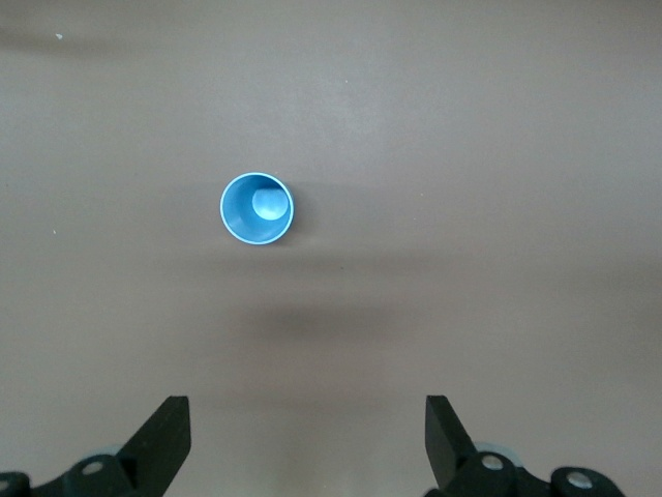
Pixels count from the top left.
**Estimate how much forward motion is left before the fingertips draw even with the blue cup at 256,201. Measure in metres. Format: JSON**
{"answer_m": 0.377}

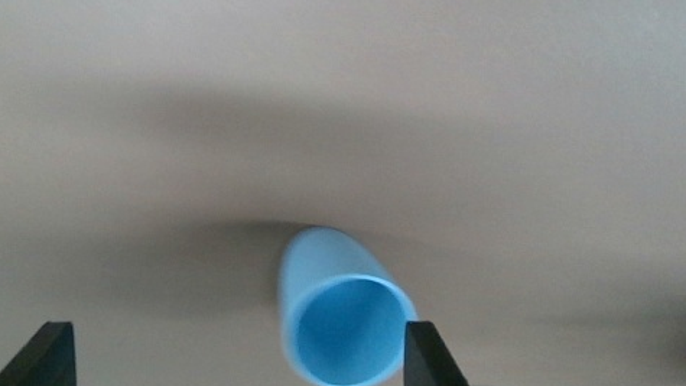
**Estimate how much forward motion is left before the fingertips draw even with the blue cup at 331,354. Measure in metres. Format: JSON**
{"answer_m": 0.206}

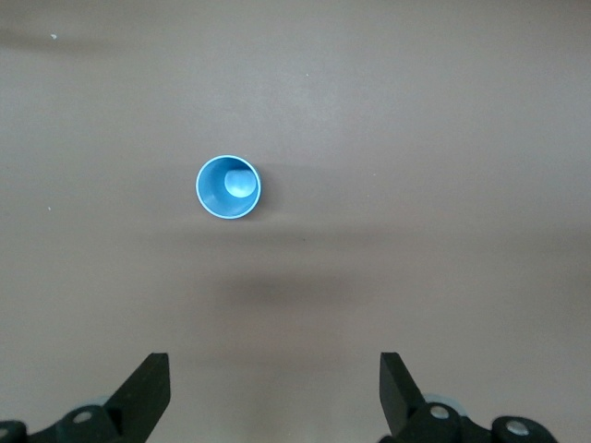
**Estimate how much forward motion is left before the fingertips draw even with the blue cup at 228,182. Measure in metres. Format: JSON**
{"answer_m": 0.382}

